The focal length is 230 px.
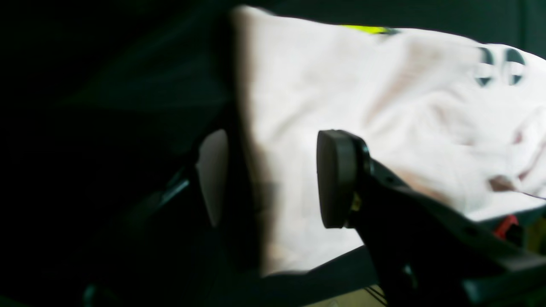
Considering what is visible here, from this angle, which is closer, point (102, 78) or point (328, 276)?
point (102, 78)

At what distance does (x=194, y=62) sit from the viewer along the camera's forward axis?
150 millimetres

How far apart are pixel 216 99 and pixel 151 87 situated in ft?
0.130

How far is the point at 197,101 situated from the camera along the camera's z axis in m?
0.154

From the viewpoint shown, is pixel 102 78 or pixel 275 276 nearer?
pixel 102 78

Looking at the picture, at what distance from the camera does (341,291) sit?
0.707 ft

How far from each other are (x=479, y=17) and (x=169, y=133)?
337 millimetres

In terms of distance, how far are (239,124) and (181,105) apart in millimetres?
39

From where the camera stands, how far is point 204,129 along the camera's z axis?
0.157m

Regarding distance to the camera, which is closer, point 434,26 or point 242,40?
point 242,40

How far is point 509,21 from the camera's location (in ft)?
0.874

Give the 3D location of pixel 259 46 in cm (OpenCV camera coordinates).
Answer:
(-1.3, -7.5, 15.7)

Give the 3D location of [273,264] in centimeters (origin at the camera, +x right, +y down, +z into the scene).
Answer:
(-0.3, 8.7, 18.5)

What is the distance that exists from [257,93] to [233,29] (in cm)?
4.5

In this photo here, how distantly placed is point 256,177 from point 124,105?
0.094 m

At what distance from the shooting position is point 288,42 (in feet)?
0.533

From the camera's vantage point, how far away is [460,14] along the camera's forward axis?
23.9 cm

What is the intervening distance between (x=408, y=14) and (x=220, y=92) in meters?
0.193

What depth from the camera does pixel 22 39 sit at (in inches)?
4.60

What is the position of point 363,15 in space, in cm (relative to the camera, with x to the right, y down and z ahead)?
(7.3, -12.0, 19.8)

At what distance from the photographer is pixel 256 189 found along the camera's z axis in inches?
6.73
